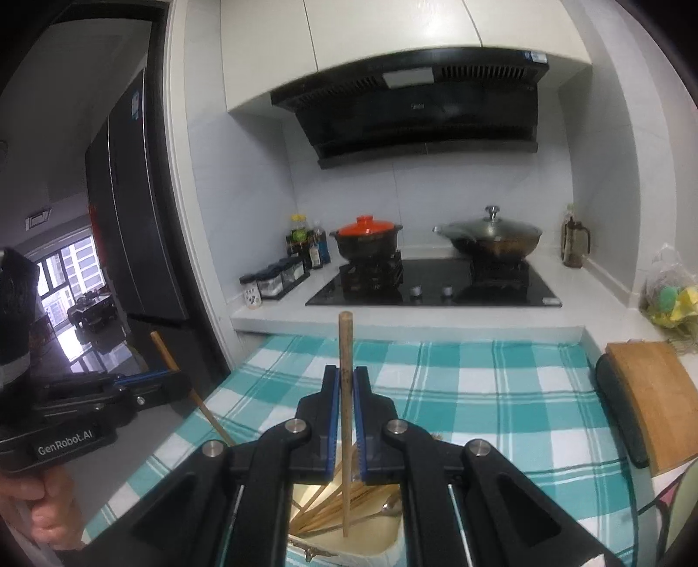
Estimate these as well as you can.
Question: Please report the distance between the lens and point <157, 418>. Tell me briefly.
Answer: The scene depth at point <157, 418> is 142.4 cm.

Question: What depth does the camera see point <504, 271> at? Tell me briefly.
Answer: The photo places point <504, 271> at a depth of 70.2 cm.

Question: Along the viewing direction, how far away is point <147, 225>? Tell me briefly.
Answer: The range from the camera to point <147, 225> is 75.8 cm.

